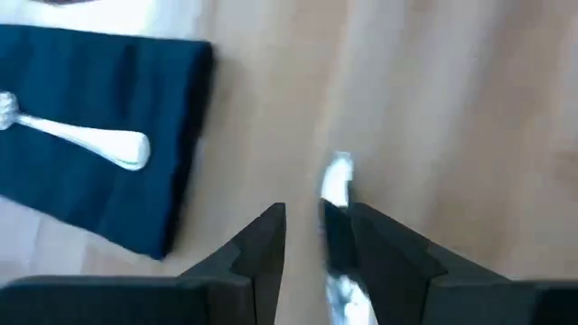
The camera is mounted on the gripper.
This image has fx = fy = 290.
Q1. What's the 3D distance the spot at pixel (337, 218) to the thin silver knife @ (336, 184)? Answer in mm. A rough figure will do.
A1. ~16 millimetres

Q2. What's the 3D distance the spot at pixel (101, 61) to the spot at pixel (459, 292)? Answer in mm. A rough figure will do.
A2. ~215 millimetres

Q3. What's the 3D distance the spot at pixel (337, 95) to the spot at pixel (558, 269)? Answer in mm. A rough figure will do.
A3. ~118 millimetres

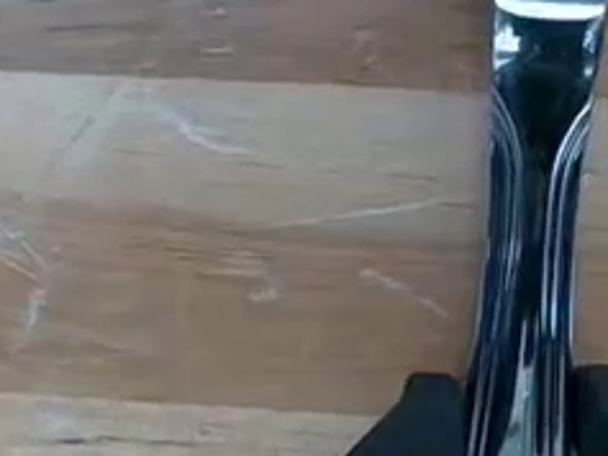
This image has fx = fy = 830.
Q4. What's the 3D distance the knife @ (545, 116) to the spot at pixel (247, 357)? Answer in mm. A rough figure will do.
A4. ~52 millimetres

Q5. What's the 3D distance the spot at pixel (422, 285) to the spot at pixel (278, 423)? Answer in mm. A rough figure will do.
A5. ~30 millimetres

Q6. What's the 3D distance the spot at pixel (537, 188) to the spot at pixel (96, 216)? Answer in mm. A rough figure will do.
A6. ~56 millimetres

